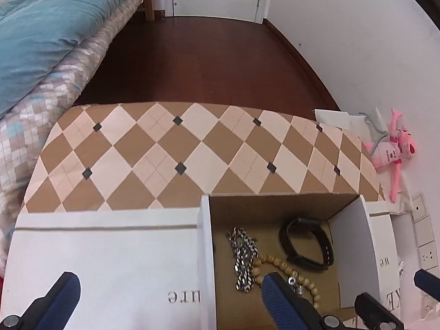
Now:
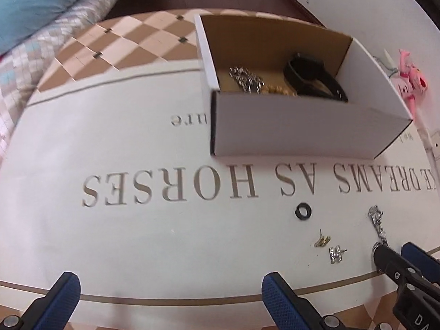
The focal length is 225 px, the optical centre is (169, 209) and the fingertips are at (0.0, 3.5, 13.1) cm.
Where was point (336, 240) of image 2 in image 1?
out of view
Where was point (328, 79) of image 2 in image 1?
[321, 234]
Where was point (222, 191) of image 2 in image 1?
out of view
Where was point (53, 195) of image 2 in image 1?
out of view
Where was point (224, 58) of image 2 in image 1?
[224, 220]
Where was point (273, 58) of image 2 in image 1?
[272, 219]
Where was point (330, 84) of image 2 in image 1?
[321, 239]
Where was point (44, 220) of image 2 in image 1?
out of view
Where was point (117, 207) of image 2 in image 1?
out of view
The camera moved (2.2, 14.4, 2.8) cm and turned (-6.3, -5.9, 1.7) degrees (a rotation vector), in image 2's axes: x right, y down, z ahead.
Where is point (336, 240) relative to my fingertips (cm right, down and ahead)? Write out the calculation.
Same point in image 1: out of view, so can't triangulate
Depth ≈ 14.0 cm
Right of the camera ≈ 13.3 cm
Down from the camera ≈ 2.5 cm
Offset = (right, down, depth) - fingertips = (13.3, 2.5, 14.0) - (0.0, 3.5, 13.1) = (13.3, -1.0, 0.9) cm
Between the fingers? no
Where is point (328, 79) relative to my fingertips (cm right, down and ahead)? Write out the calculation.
Same point in image 1: (321, 234)
Lens distortion: too large to triangulate
Depth ≈ 16.7 cm
Right of the camera ≈ 17.4 cm
Down from the camera ≈ -14.1 cm
Offset = (right, down, depth) - fingertips = (17.4, -14.1, 16.7) - (0.0, 3.5, 13.1) = (17.4, -17.6, 3.6) cm
Between the fingers? no
